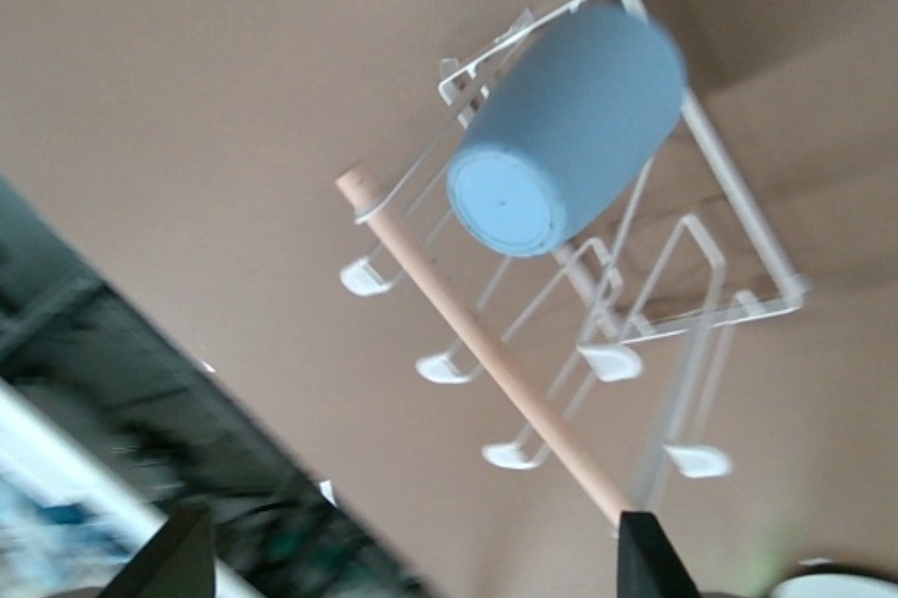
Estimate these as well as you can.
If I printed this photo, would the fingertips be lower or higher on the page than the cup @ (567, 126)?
lower
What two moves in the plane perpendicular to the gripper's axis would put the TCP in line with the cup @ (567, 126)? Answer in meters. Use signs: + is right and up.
(0.050, 0.115)
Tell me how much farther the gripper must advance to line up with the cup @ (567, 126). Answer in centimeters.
9.5
